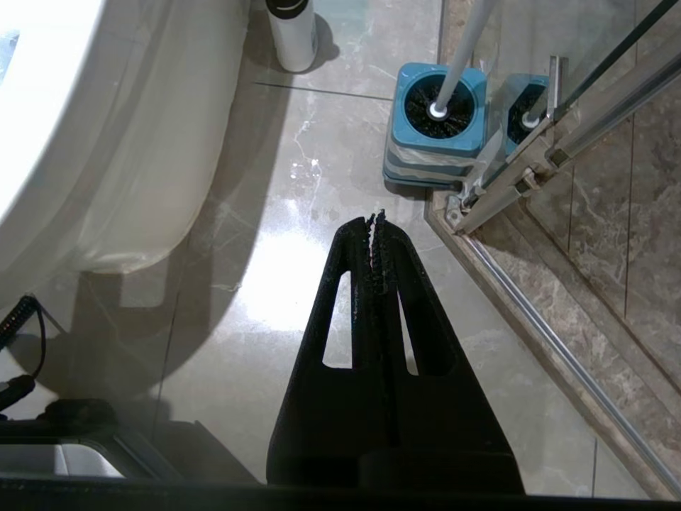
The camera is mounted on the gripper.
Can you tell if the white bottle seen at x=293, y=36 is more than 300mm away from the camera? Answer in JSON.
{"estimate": true}
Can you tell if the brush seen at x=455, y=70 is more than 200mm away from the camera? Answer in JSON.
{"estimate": true}
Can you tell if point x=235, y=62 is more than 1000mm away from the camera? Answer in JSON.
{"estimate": false}
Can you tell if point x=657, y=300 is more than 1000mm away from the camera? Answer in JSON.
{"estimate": false}
